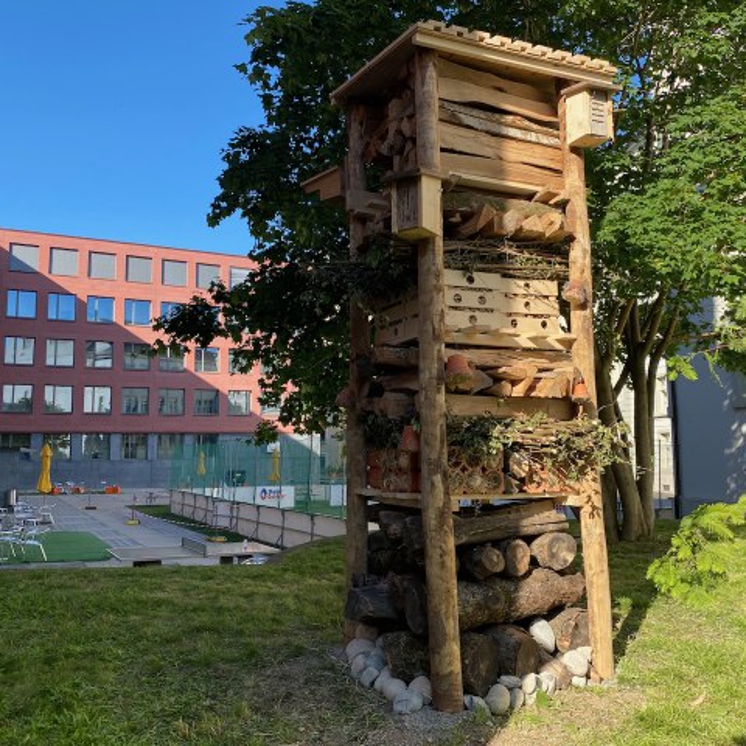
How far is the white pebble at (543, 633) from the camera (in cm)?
653.1
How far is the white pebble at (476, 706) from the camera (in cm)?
559.4
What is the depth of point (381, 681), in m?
6.03
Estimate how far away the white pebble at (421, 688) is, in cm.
577.5
